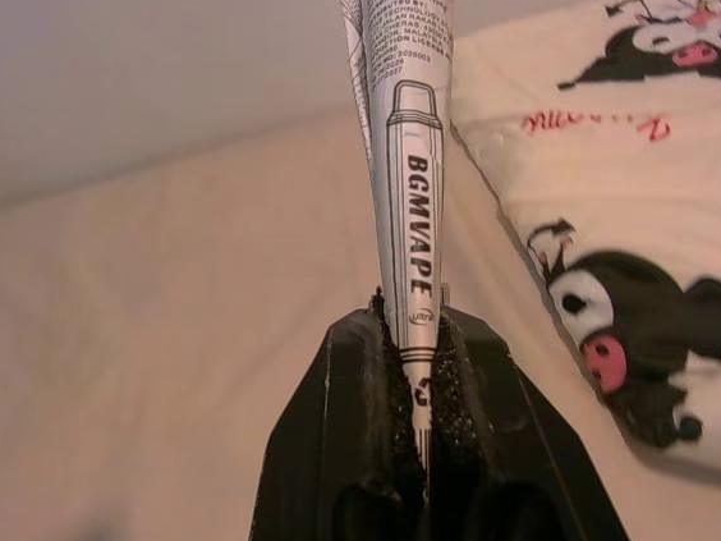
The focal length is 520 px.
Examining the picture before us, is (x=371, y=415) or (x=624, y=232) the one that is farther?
(x=624, y=232)

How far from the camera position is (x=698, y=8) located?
25.82 inches

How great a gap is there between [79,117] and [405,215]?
0.893 m

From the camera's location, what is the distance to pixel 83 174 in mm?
871

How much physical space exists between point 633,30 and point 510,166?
286 mm

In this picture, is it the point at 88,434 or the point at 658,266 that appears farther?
the point at 88,434

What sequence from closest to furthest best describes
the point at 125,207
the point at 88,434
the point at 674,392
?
the point at 674,392, the point at 88,434, the point at 125,207

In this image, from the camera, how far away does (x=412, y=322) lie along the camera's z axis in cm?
7.8

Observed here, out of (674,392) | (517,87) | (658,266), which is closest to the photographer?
(674,392)

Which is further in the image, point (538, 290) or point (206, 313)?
point (206, 313)

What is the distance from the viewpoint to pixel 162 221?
76.2cm

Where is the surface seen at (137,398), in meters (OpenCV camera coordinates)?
(-0.227, 0.130, 0.517)

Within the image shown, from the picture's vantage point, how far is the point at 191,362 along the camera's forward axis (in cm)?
53.2

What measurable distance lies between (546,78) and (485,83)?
0.074 m

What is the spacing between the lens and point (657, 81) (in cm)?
58.2

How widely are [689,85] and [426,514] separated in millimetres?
647

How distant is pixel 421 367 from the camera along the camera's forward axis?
76mm

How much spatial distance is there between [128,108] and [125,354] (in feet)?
1.468

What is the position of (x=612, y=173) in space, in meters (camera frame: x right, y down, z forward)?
(0.237, -0.091, 0.493)

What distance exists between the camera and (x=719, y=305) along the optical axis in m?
0.371

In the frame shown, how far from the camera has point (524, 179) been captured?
1.737 ft

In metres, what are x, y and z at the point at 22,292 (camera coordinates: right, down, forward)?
(-0.495, 0.032, 0.740)

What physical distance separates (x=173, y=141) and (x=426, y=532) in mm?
887
